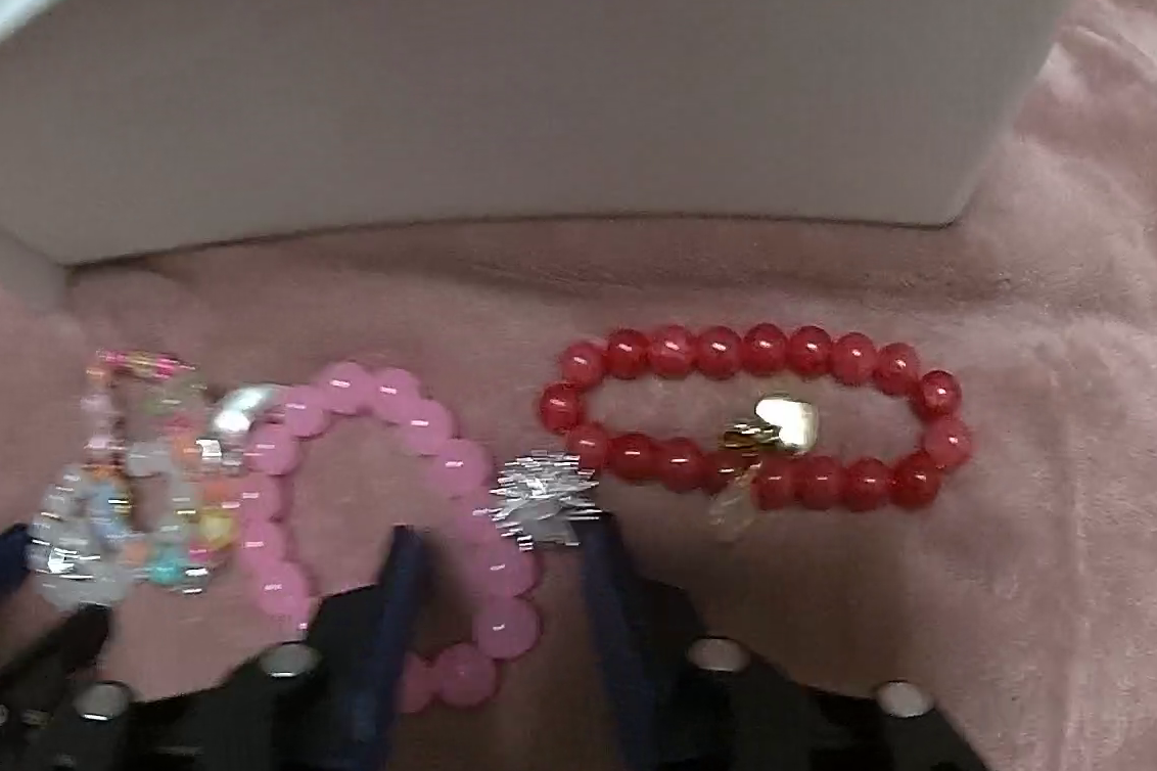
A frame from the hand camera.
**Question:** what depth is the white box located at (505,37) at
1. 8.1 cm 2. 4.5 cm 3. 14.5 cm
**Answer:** 1

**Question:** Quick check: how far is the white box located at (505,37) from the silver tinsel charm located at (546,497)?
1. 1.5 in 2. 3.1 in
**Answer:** 2

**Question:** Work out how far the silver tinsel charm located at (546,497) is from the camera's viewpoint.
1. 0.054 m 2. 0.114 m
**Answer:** 2

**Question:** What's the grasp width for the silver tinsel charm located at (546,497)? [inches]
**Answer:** 0.7 in

